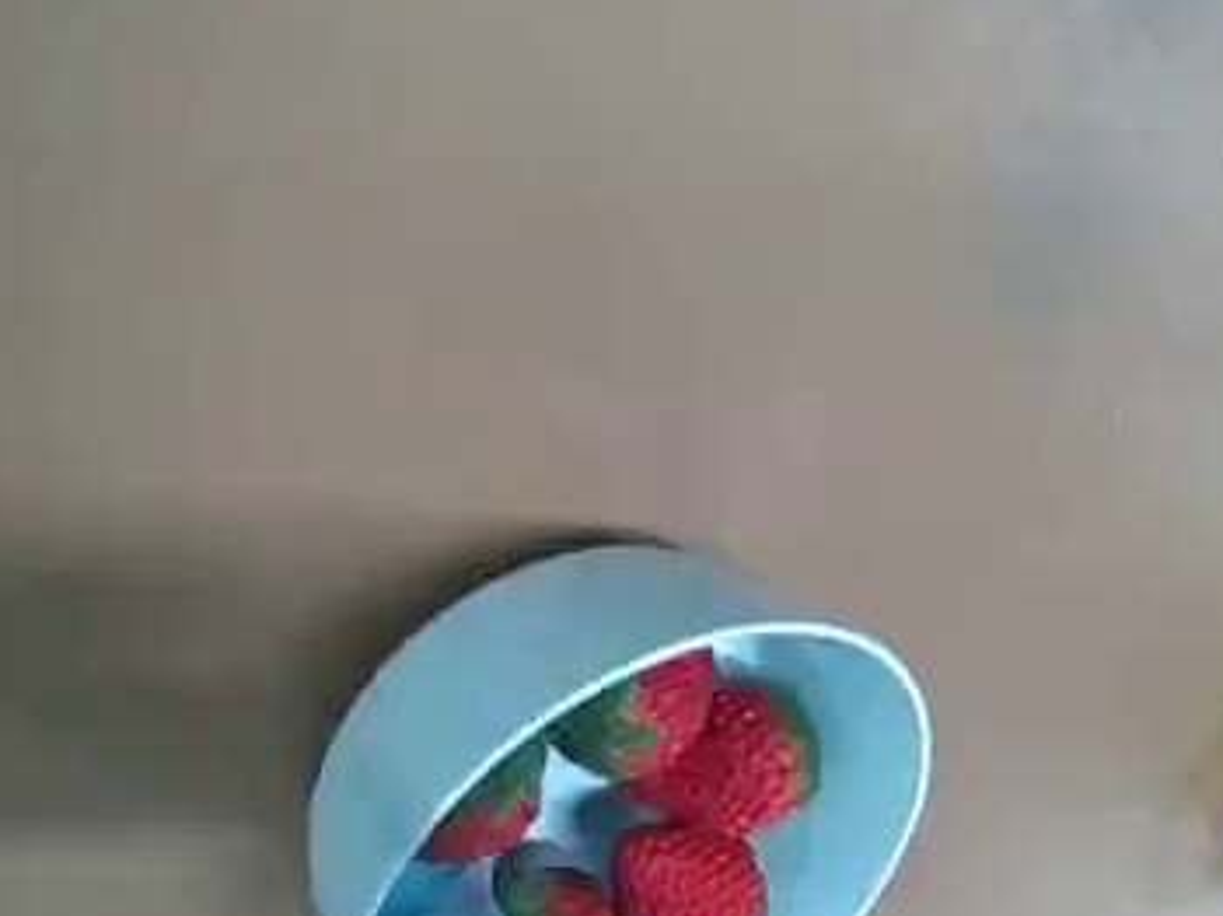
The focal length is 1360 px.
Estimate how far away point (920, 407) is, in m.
0.281
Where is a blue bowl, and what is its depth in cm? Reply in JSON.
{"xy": [539, 641], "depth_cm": 20.7}
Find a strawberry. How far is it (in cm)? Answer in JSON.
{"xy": [693, 893], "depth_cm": 25.9}
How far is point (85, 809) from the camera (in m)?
0.215
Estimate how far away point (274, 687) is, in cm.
22.3
